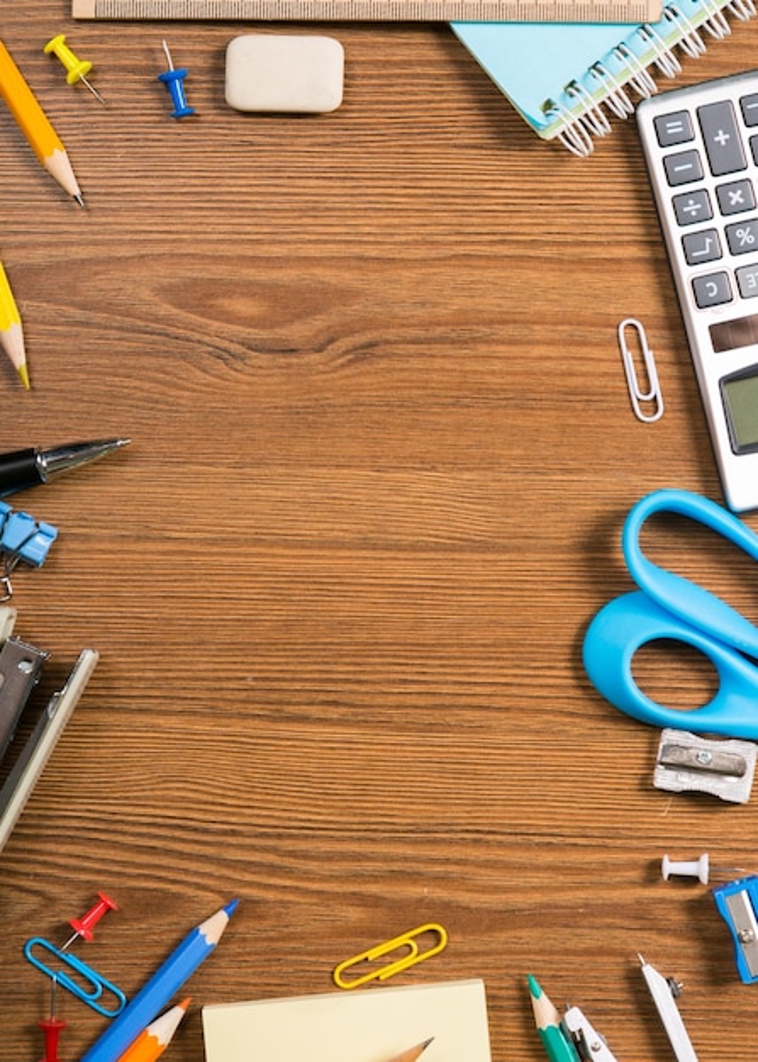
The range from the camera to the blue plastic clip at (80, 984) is 21 inches.
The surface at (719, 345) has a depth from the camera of 21 inches.
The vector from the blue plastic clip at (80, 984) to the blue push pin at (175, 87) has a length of 10 inches.
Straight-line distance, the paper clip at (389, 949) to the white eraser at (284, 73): 10 inches.
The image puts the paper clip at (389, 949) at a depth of 21 inches.
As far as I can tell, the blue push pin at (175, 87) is 21 inches from the camera.
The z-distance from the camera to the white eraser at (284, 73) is 21 inches.
